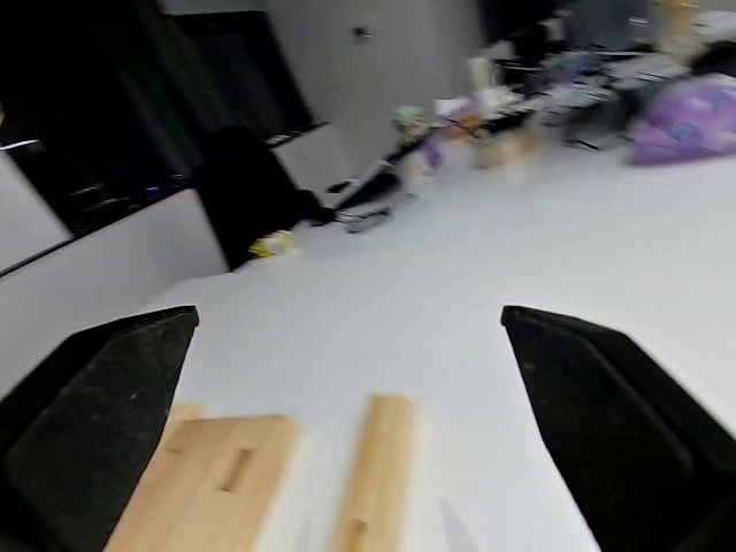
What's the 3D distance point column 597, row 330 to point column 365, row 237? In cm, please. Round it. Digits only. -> 63
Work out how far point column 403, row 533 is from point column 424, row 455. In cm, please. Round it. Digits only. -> 5
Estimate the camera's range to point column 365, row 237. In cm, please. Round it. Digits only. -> 69
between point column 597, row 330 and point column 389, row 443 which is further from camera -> point column 389, row 443
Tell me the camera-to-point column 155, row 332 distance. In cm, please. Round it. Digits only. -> 8
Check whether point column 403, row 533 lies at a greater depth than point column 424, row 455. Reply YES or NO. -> NO.
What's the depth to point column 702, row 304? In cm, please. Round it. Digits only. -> 25
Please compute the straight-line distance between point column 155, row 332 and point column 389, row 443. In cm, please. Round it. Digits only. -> 19
